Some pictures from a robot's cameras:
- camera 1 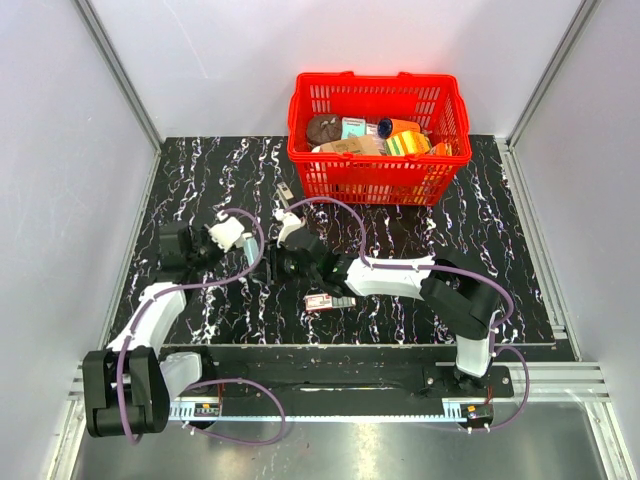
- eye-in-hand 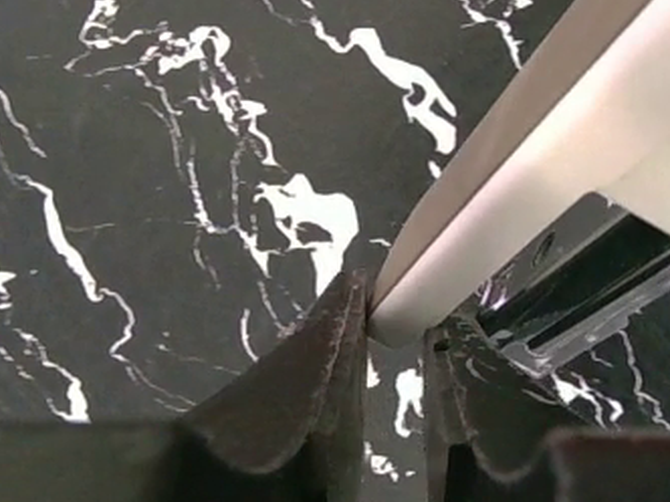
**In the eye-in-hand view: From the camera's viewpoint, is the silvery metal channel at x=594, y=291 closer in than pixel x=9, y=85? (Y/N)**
Y

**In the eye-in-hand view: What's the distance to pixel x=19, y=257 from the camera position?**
~12.9 inches

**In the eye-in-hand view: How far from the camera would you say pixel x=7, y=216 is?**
~13.0 inches

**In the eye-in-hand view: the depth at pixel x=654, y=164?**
~3.6 inches

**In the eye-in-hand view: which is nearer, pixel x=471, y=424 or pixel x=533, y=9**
Pixel x=471, y=424

